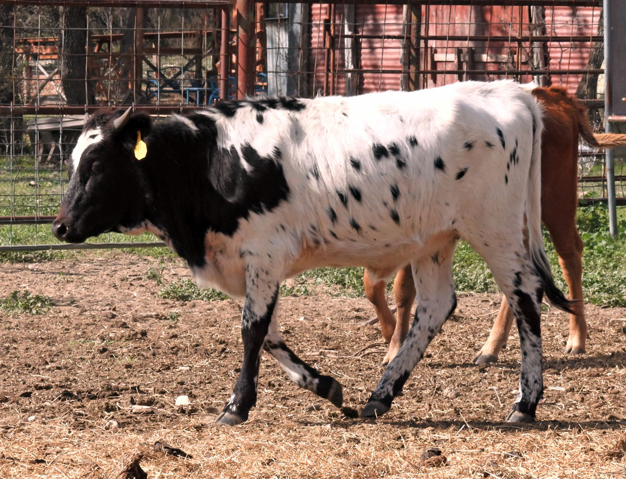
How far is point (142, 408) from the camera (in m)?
10.016
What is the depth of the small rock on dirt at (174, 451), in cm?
821.1
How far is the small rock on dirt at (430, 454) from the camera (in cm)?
817.2
